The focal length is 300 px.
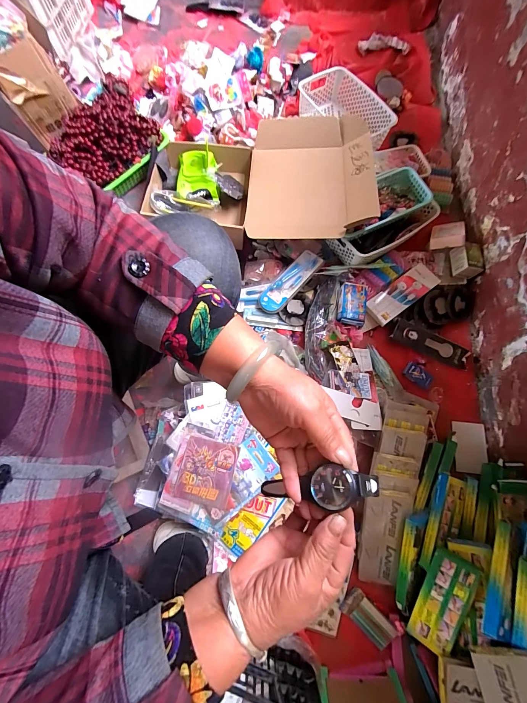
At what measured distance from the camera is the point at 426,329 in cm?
78.8

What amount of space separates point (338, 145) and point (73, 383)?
0.962 m

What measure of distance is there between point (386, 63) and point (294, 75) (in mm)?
343

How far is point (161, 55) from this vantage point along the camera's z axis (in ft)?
3.888

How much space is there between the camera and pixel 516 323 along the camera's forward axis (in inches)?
26.52

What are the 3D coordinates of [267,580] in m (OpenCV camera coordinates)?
(0.003, 0.177, 0.231)

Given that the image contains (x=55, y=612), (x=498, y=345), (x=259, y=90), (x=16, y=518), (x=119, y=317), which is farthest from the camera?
(x=259, y=90)

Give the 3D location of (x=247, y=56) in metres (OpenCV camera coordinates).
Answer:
(-0.059, -1.042, 1.059)

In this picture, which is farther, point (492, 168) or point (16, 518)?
point (492, 168)

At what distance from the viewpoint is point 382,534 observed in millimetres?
626

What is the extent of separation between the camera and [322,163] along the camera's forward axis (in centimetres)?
87.7

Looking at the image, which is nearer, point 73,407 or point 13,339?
point 13,339

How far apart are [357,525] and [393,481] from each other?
0.140 m

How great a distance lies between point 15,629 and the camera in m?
0.182

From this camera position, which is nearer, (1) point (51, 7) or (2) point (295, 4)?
(1) point (51, 7)

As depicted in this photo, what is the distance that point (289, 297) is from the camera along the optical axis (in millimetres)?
791

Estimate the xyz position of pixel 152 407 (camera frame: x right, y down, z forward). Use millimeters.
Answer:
(-283, 143, 759)

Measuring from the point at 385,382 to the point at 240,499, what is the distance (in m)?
0.442

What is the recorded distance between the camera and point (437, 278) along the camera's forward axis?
808mm

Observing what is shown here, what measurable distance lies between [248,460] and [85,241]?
1.680ft

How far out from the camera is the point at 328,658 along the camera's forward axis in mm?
627

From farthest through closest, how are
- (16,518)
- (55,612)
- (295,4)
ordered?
(295,4)
(55,612)
(16,518)

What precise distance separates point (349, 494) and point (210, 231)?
0.314m
